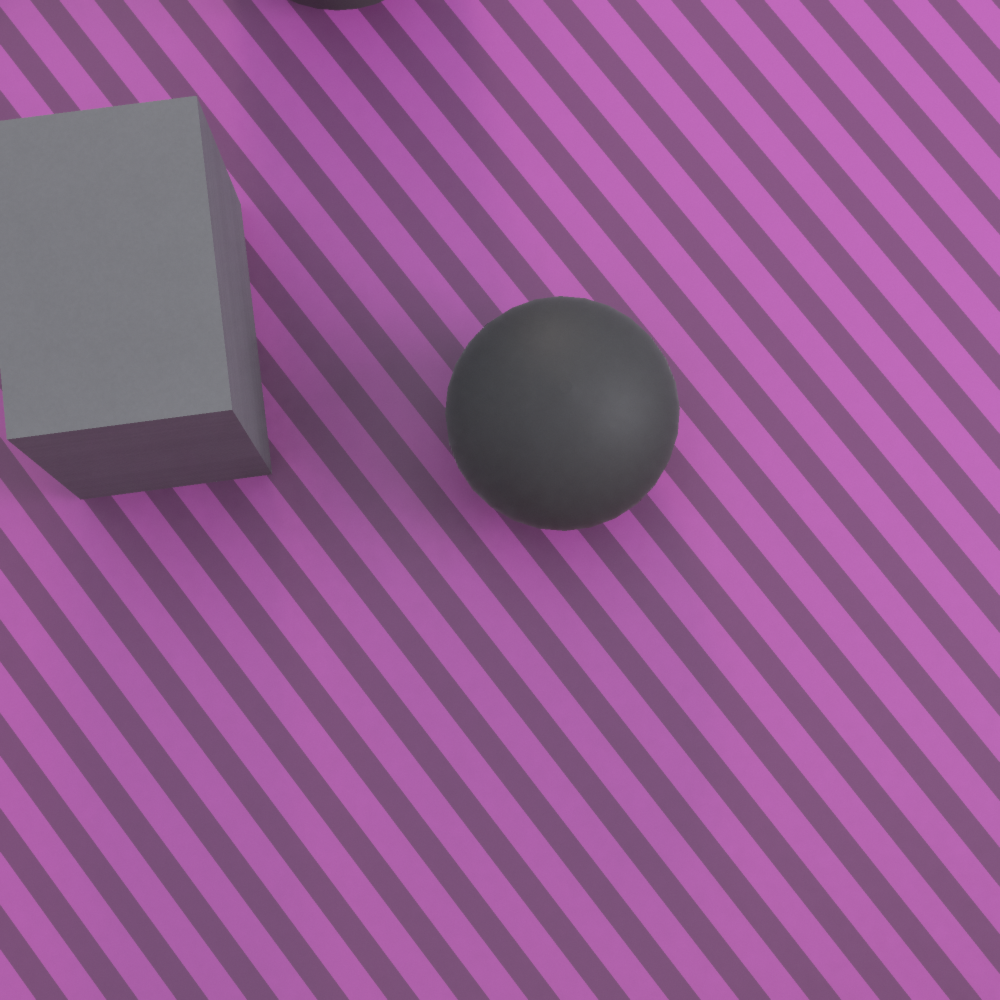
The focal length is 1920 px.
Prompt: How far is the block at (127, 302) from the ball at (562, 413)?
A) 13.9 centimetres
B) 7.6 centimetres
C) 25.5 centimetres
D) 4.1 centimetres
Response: B

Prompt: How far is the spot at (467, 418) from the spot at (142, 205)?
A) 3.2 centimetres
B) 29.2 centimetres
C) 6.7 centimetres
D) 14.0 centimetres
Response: C

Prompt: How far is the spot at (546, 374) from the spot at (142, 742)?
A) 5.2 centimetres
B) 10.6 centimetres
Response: B

